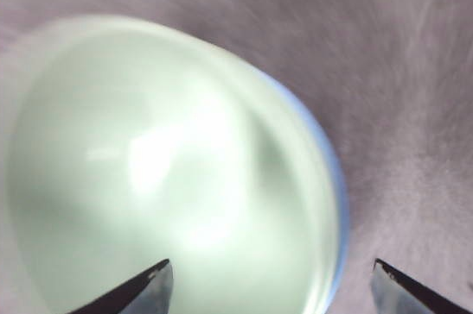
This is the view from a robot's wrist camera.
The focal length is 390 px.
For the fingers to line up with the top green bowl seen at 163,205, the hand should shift 5.6 cm left.
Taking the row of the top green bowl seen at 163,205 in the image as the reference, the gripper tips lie below it.
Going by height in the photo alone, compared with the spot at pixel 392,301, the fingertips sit higher.
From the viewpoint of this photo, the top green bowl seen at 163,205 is 19.9 cm away.
